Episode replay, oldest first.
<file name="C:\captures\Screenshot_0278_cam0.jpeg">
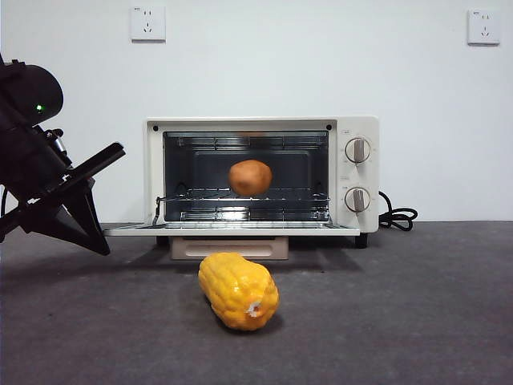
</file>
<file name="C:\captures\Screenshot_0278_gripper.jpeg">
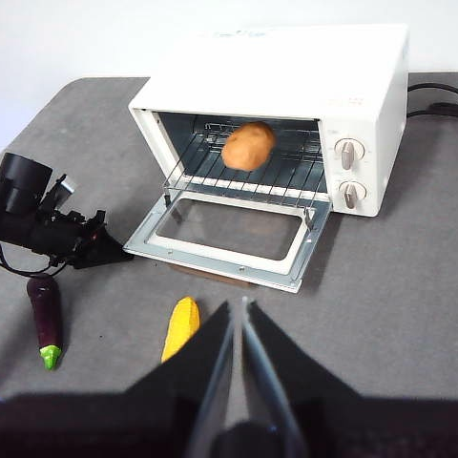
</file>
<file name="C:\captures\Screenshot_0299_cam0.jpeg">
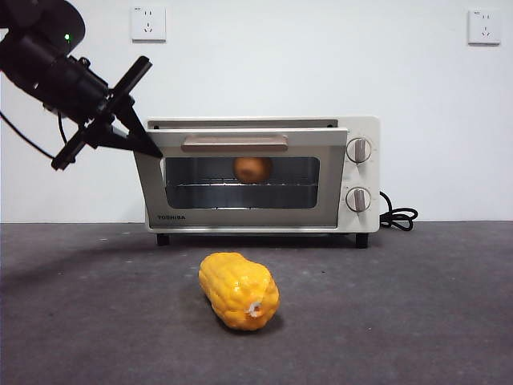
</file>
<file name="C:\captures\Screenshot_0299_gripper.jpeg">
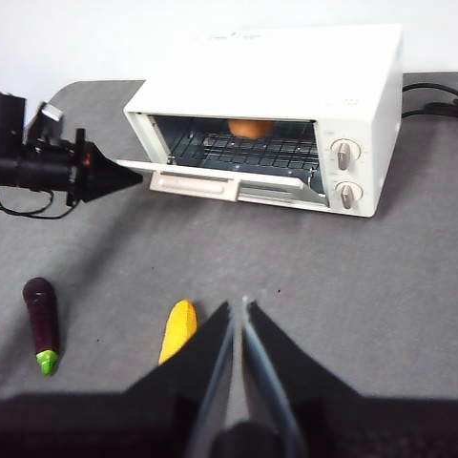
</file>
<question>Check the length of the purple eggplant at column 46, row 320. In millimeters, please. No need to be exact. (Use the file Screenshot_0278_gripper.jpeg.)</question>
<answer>145</answer>
